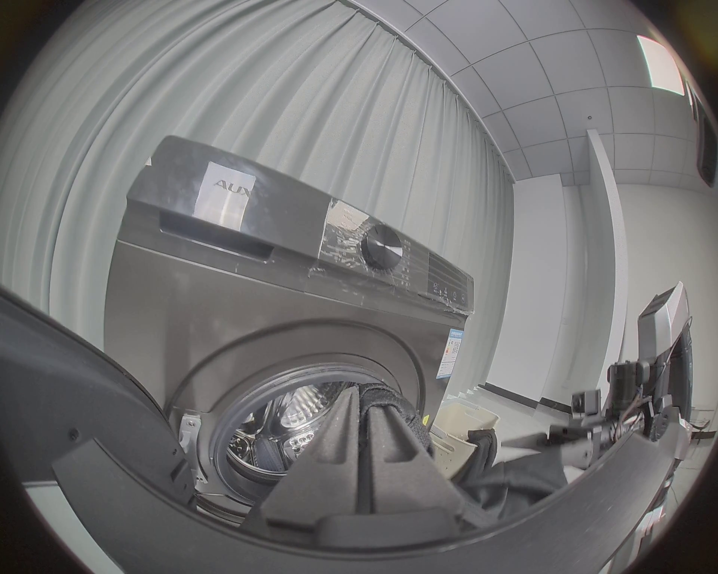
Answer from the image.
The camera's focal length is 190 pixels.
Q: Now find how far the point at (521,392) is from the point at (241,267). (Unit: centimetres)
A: roughly 276.1 centimetres
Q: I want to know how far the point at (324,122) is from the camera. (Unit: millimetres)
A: roughly 737 millimetres
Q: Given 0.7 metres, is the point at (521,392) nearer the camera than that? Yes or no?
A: no
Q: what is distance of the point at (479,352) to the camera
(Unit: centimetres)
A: roughly 175.2 centimetres
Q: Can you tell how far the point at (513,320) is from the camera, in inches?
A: roughly 76.3 inches
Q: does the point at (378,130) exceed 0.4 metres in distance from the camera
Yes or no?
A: yes
